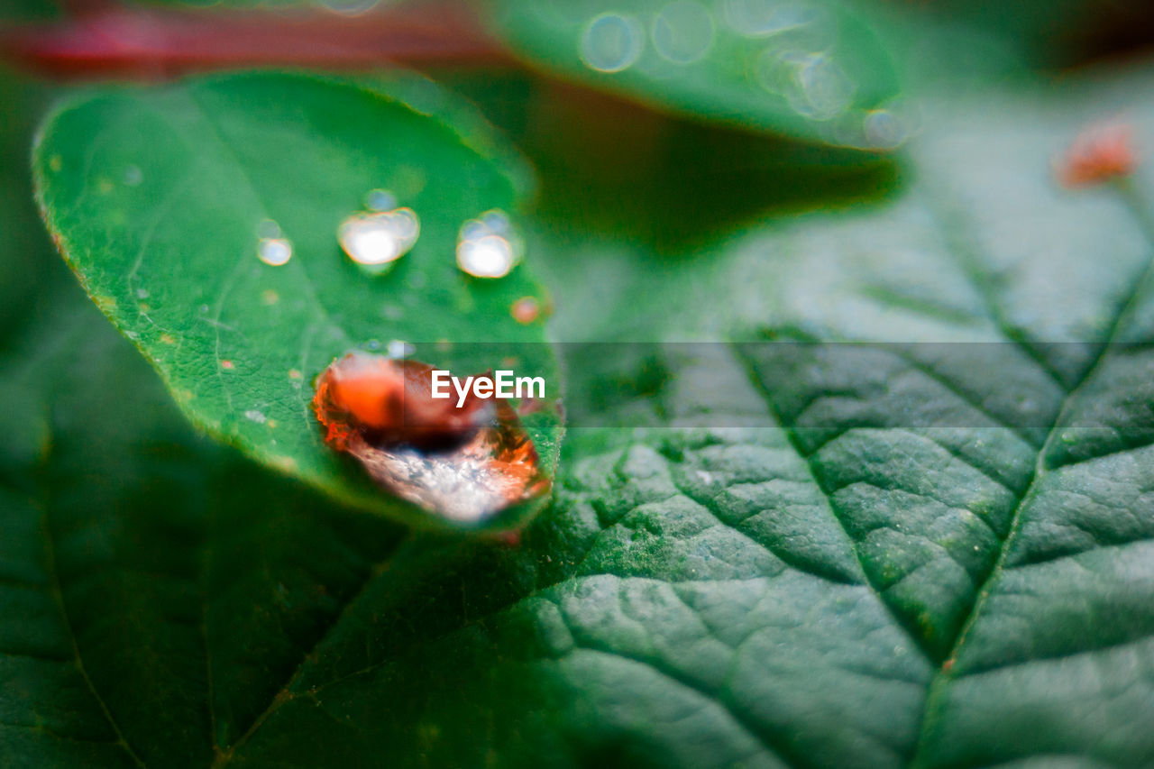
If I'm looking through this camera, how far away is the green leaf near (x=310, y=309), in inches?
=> ~1.5 in
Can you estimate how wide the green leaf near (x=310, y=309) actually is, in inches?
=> ~0.6 in
